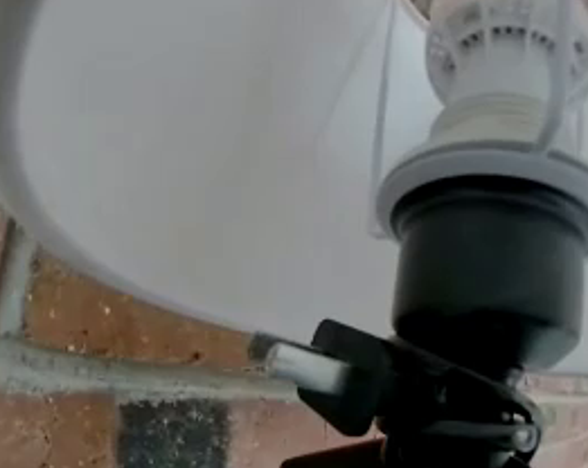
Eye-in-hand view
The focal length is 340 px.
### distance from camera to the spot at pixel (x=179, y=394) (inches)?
The depth of the spot at pixel (x=179, y=394) is 5.1 inches.

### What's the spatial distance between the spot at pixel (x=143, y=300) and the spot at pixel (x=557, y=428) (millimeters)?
The direct distance between the spot at pixel (x=143, y=300) and the spot at pixel (x=557, y=428) works out to 410 millimeters.

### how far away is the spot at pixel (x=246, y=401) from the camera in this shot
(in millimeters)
From the lens, the spot at pixel (x=246, y=401) is about 139 millimeters away.

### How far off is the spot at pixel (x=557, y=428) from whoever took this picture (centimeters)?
The spot at pixel (x=557, y=428) has a depth from the camera of 25.8 centimeters.

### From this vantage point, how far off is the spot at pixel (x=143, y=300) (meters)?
Seen from the camera, the spot at pixel (x=143, y=300) lies at a depth of 0.133 meters.

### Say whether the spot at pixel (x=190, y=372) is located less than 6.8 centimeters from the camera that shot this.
No

